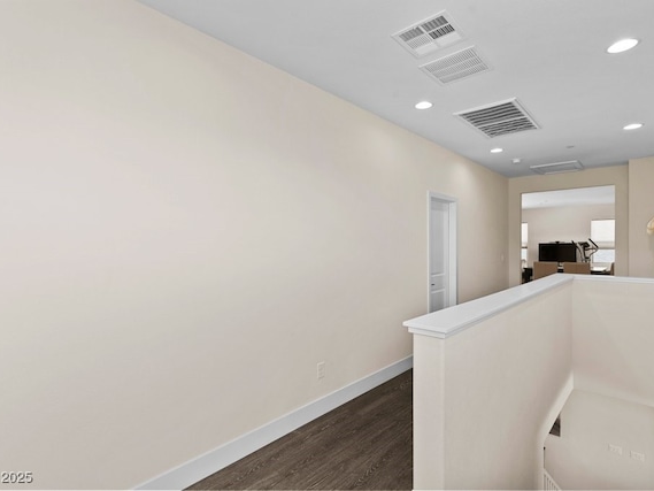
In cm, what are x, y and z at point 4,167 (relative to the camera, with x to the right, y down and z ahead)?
(-133, -32, 148)

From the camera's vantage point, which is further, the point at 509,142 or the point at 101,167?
the point at 509,142

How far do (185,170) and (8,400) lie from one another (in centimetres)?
131

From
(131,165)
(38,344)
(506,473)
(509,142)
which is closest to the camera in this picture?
(38,344)

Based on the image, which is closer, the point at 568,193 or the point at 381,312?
the point at 381,312

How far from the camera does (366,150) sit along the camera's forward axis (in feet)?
11.0

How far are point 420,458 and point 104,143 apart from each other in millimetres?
2155

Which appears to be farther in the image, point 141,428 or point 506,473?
point 506,473

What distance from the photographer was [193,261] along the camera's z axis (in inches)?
81.7

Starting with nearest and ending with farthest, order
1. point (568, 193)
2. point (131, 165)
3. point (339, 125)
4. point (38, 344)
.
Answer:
point (38, 344)
point (131, 165)
point (339, 125)
point (568, 193)

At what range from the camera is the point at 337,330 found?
9.84ft

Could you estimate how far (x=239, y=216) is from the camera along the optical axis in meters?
2.31

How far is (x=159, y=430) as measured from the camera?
1926 millimetres

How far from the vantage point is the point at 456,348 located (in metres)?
1.66

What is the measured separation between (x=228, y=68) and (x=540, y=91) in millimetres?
2496

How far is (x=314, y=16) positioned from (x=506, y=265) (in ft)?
19.1

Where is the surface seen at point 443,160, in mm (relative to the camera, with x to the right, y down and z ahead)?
(1512, -1105, 4526)

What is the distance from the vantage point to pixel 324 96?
292 centimetres

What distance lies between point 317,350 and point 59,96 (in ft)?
7.39

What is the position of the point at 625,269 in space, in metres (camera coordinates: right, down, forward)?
(4.57, 0.37, 5.26)

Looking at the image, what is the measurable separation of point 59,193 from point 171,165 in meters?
0.55

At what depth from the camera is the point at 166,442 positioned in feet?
6.40

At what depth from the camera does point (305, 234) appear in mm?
2745
